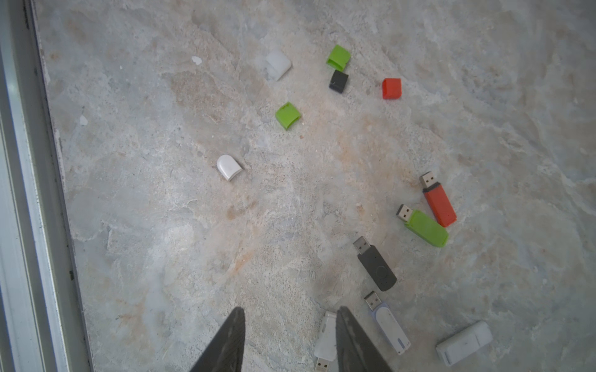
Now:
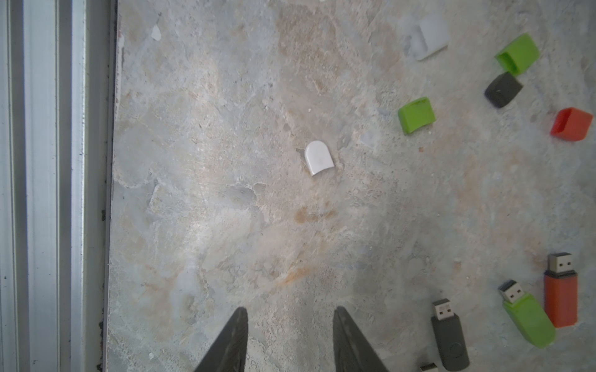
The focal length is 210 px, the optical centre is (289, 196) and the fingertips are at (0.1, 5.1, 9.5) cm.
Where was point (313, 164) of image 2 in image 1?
[227, 172]
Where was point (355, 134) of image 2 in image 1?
[251, 141]
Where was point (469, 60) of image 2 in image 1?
[311, 70]
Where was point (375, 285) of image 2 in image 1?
[306, 246]
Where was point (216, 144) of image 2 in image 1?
[149, 183]
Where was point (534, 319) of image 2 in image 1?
[426, 226]
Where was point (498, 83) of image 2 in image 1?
[332, 78]
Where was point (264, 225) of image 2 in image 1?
[204, 231]
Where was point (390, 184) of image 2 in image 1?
[289, 168]
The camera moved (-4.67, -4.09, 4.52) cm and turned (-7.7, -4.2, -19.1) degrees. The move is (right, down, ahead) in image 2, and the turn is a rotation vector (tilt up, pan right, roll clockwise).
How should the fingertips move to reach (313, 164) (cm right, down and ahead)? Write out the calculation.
In image 1: (227, 172)
Lens distortion: small
Corrected for the turn = (227, 172) rotated by (7.7, 4.2, 19.1) degrees = (258, 127)
Disparity in x = 258 - 313 = -55 px
Pixels from centre = 258 - 289 = -31 px
Depth = (focal length × move right - pixels from centre × move ahead) / disparity = (210 × (-4.67) - (-31) × 4.52) / (-55) = (-980.7 - (-140.12)) / (-55) = -840.58 / (-55) = 15.3 cm
Right of the camera = (x - centre x) × depth / focal length = (313 - 289) × 15.3 / 210 = 1.7 cm
Down from the camera = (y - centre y) × depth / focal length = (164 - 196) × 15.3 / 210 = -2.3 cm
Offset = (right, down, depth) - fingertips = (1.7, -2.3, 15.3) - (0.1, 5.1, 9.5) = (1.6, -7.4, 5.8) cm
If I closed now, would that point be between the fingertips? no
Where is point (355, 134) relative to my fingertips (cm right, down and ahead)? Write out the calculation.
In image 1: (251, 141)
Lens distortion: small
Corrected for the turn = (251, 141) rotated by (7.7, 4.2, 19.1) degrees = (291, 103)
Disparity in x = 291 - 355 = -64 px
Pixels from centre = 291 - 289 = 2 px
Depth = (focal length × move right - pixels from centre × move ahead) / disparity = (210 × (-4.67) - 2 × 4.52) / (-64) = (-980.7 - 9.04) / (-64) = -989.74 / (-64) = 15.5 cm
Right of the camera ≈ 4.9 cm
Down from the camera ≈ -4.3 cm
Offset = (right, down, depth) - fingertips = (4.9, -4.3, 15.5) - (0.1, 5.1, 9.5) = (4.8, -9.4, 6.0) cm
If I closed now, would that point be between the fingertips? no
